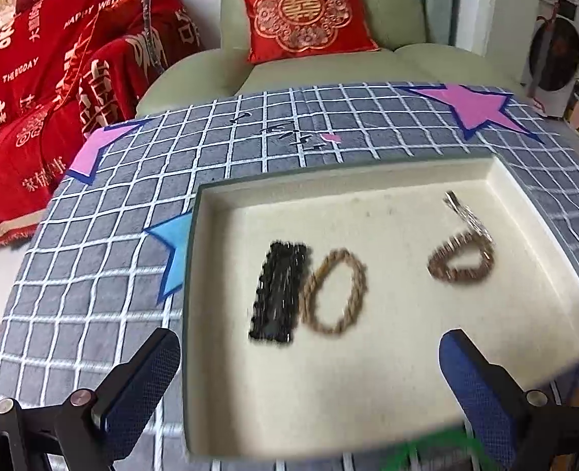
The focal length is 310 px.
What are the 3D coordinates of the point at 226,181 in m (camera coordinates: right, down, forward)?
(-0.053, -0.046, 0.259)

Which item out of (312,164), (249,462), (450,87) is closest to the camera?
(249,462)

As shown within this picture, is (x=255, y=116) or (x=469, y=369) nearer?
(x=469, y=369)

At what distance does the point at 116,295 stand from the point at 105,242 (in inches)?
2.70

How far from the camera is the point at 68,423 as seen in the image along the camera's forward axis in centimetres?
5.4

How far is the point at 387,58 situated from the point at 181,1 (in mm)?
1122

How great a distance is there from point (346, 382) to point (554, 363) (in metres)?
0.160

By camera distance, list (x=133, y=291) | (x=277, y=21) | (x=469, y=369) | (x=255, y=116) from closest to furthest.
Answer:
1. (x=469, y=369)
2. (x=133, y=291)
3. (x=255, y=116)
4. (x=277, y=21)

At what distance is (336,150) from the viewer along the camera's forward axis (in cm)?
32.8

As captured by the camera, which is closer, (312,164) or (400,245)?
(400,245)

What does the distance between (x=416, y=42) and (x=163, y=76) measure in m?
0.894

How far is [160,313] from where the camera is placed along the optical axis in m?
0.219

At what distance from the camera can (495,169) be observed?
0.261m

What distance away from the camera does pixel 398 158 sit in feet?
0.856

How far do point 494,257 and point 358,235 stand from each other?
119mm

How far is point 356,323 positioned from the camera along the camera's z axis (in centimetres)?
19.8

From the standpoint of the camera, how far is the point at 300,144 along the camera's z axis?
0.339 meters

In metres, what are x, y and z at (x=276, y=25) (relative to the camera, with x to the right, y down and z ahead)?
(-0.050, -0.649, 0.816)

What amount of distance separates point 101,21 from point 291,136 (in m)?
0.835

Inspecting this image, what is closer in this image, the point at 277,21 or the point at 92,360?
the point at 92,360

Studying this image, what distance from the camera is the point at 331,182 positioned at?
26.8 centimetres

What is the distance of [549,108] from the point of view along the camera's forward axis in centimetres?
130.3

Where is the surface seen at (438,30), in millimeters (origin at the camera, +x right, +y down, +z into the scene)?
(582, -835, 962)
